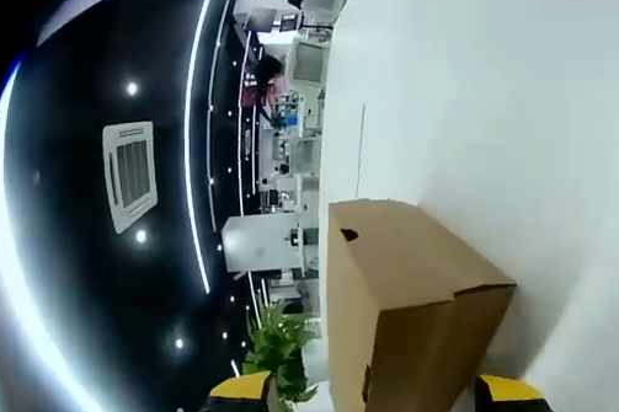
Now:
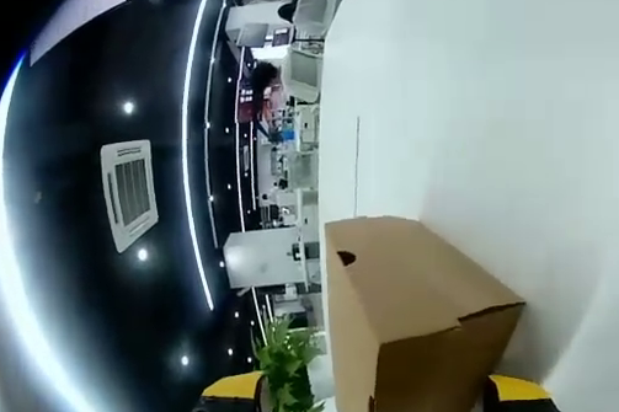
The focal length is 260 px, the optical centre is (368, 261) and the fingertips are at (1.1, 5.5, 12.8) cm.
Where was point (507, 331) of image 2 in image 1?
[499, 311]
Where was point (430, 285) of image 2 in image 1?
[426, 263]
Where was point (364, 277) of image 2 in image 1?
[366, 252]
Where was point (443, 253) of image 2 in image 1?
[440, 236]
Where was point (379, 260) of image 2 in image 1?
[380, 238]
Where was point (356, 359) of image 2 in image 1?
[353, 334]
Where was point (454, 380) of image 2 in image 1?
[446, 357]
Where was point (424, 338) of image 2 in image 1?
[420, 309]
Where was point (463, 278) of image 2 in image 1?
[458, 259]
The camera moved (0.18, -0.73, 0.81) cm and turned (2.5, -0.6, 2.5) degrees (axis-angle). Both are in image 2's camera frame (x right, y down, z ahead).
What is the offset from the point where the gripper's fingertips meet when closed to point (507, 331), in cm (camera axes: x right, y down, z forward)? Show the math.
Same point in image 1: (499, 311)
Lens distortion: too large to triangulate
Depth ≈ 13.7 cm
Right of the camera ≈ 8.4 cm
Down from the camera ≈ 4.2 cm
Offset = (right, down, depth) - fingertips = (8.4, 4.2, 13.7) - (1.1, 5.5, 12.8) = (7.3, -1.3, 0.9) cm
Between the fingers? no
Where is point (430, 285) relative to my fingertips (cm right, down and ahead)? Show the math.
Same point in image 1: (426, 263)
Lens distortion: too large to triangulate
Depth ≈ 14.0 cm
Right of the camera = (x - centre x) × depth / focal length = (430 - 368) × 14.0 / 260 = 3.3 cm
Down from the camera = (y - centre y) × depth / focal length = (285 - 261) × 14.0 / 260 = 1.3 cm
Offset = (right, down, depth) - fingertips = (3.3, 1.3, 14.0) - (1.1, 5.5, 12.8) = (2.2, -4.2, 1.2) cm
Between the fingers? no
